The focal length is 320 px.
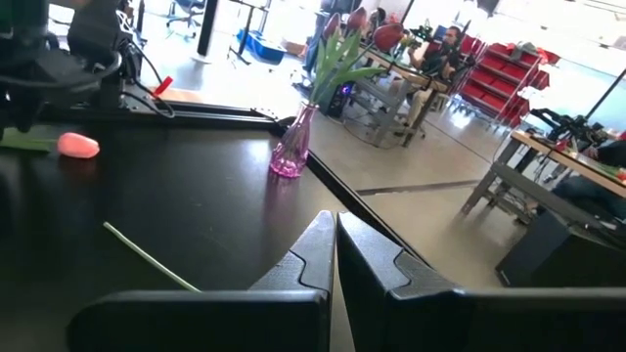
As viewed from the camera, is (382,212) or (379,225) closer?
(379,225)

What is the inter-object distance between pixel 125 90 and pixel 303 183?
382 mm

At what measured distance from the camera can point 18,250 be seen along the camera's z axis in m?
0.31

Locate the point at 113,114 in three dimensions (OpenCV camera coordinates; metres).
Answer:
(-0.345, -0.102, 0.554)

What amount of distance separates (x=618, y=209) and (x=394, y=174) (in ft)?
5.26

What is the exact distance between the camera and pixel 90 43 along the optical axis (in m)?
0.47

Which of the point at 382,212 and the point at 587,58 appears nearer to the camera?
the point at 382,212

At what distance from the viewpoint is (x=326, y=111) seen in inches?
143.30

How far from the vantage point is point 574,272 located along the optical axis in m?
1.88

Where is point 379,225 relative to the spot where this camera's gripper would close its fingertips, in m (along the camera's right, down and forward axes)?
(0.112, 0.075, 0.464)

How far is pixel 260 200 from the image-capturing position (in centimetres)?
51.9

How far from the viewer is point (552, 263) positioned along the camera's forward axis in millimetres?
1860

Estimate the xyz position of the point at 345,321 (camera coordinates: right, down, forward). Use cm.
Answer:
(4.2, 17.8, 38.1)

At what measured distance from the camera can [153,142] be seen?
55.3 centimetres

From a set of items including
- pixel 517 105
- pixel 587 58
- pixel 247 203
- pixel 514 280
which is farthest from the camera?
pixel 517 105

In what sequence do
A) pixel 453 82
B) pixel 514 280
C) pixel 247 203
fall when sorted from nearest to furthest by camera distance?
pixel 247 203 → pixel 514 280 → pixel 453 82

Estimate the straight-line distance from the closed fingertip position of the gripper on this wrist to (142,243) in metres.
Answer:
0.33

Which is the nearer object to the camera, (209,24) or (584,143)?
(584,143)

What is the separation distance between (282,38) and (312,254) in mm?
4916

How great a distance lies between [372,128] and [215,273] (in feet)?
11.17

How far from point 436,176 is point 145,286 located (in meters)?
3.36

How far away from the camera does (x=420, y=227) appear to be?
92.20 inches

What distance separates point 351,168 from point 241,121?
208.0 cm

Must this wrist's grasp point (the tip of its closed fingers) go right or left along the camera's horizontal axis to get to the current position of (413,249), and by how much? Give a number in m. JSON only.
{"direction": "right", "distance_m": 0.165}

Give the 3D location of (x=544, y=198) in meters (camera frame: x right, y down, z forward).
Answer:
(1.679, 0.179, 2.268)

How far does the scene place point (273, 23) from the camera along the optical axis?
4415 millimetres

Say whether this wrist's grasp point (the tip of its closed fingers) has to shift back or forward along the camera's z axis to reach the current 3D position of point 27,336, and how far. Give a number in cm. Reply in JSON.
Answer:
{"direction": "forward", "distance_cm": 14.3}
